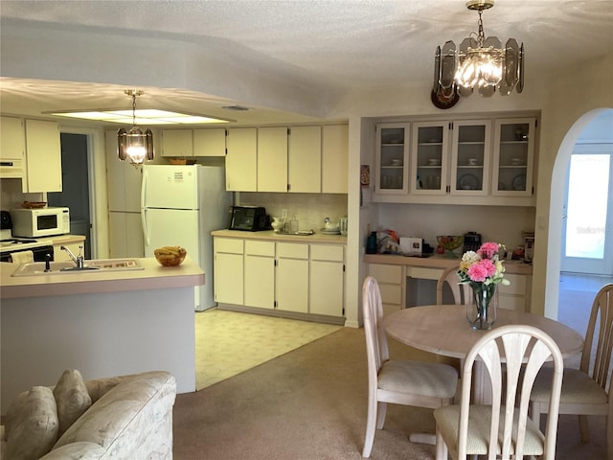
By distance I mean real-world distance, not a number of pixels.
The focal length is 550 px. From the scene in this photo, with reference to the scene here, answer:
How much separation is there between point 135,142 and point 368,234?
2.62m

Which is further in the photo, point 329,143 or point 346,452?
point 329,143

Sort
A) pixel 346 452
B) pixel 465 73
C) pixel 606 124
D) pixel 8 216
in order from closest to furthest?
pixel 465 73
pixel 346 452
pixel 8 216
pixel 606 124

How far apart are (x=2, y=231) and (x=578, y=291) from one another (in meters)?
6.96

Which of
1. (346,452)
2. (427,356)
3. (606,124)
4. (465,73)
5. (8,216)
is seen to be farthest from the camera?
(606,124)

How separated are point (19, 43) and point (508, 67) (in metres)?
2.62

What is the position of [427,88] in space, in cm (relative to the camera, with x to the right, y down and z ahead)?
(111, -129, 499)

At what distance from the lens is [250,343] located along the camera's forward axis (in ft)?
16.6

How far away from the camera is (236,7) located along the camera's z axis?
2.65m

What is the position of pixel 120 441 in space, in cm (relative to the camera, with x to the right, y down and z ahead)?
(-63, 72, 186)

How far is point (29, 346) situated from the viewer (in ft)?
11.6

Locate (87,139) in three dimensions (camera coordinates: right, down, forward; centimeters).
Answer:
(-260, -108, 650)

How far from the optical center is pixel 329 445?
3156 millimetres

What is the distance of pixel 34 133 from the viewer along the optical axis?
17.8 ft

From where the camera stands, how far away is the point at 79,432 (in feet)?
6.01

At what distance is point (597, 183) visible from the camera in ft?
27.1

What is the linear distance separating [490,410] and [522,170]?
3059mm

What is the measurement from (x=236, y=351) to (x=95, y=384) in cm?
242

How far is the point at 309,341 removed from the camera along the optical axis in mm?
5105

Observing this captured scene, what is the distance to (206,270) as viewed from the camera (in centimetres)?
615

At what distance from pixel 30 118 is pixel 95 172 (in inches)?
47.9

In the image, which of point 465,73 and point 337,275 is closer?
point 465,73

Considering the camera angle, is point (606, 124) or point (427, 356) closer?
point (427, 356)
